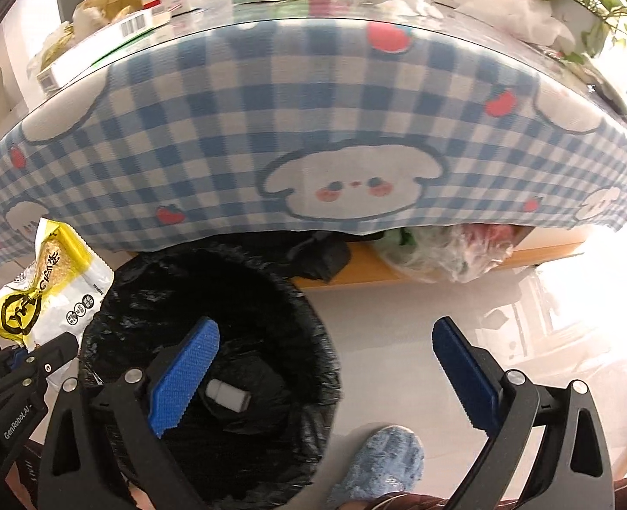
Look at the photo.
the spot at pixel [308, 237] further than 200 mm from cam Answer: yes
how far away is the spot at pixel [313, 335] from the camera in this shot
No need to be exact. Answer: 219 mm
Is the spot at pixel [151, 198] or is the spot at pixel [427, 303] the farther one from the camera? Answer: the spot at pixel [427, 303]
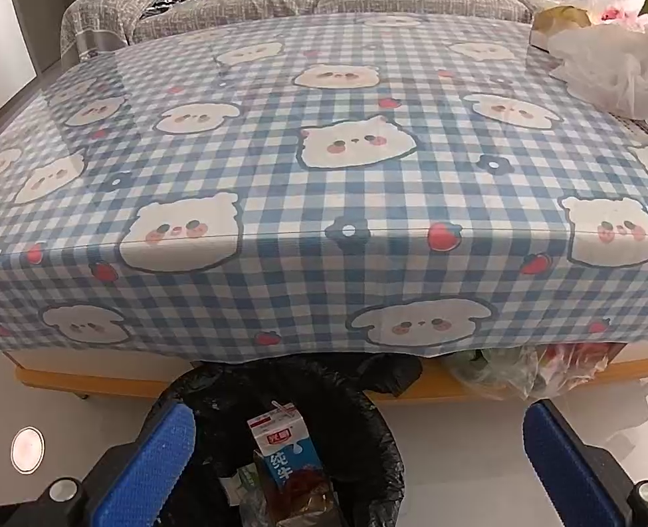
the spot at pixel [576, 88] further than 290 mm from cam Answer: yes
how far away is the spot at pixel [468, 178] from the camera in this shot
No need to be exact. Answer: 309 mm
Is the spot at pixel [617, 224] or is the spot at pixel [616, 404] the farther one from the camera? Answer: the spot at pixel [616, 404]
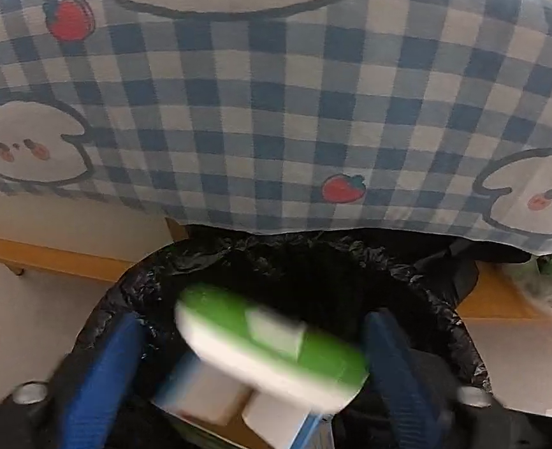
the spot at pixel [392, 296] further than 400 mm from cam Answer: no
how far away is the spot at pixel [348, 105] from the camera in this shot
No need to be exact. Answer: 163 mm
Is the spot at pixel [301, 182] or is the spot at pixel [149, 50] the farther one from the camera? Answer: the spot at pixel [301, 182]
